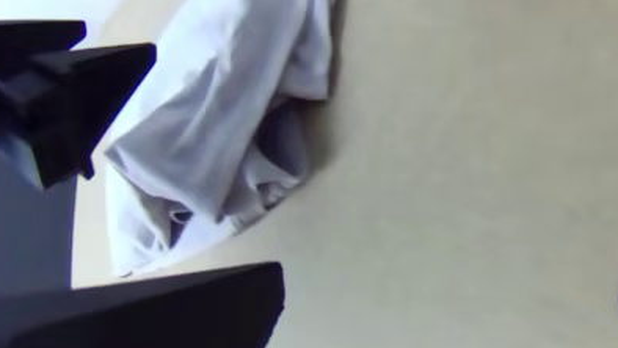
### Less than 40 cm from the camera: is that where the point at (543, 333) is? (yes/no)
yes

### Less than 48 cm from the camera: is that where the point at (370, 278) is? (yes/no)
yes

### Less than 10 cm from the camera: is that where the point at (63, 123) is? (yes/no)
no

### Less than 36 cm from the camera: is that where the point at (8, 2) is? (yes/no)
no

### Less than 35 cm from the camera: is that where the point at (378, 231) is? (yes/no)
yes

